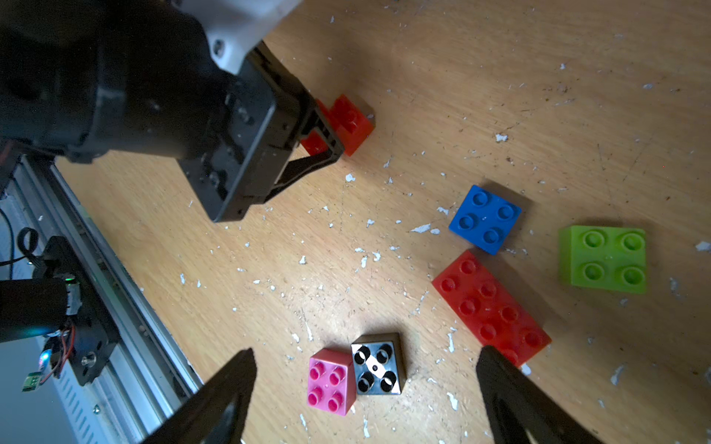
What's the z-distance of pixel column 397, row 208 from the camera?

19.7 centimeters, roughly.

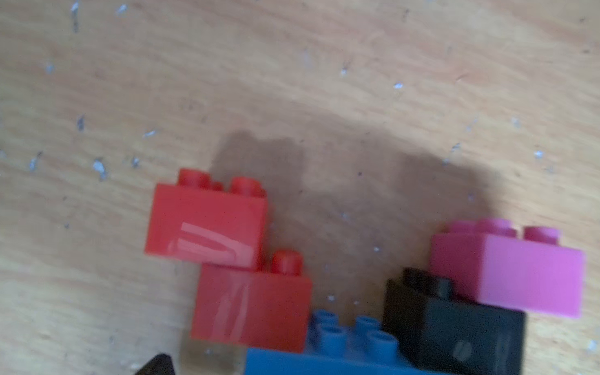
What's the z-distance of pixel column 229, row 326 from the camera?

7.6 centimeters, roughly.

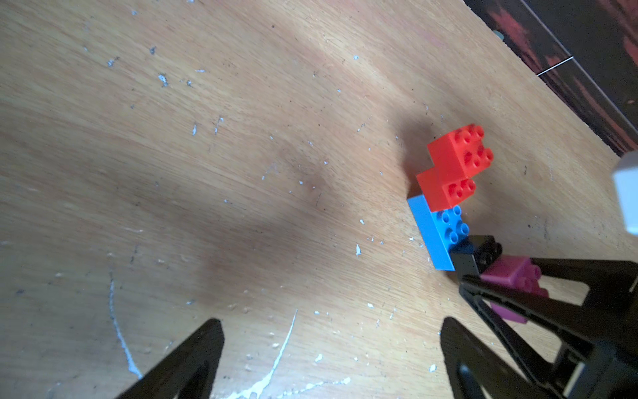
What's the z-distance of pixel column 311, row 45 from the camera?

18.9 centimeters, roughly.

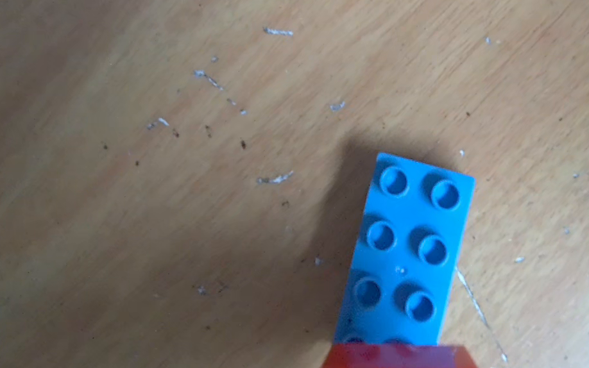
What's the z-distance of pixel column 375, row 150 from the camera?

15.2 centimeters, roughly.

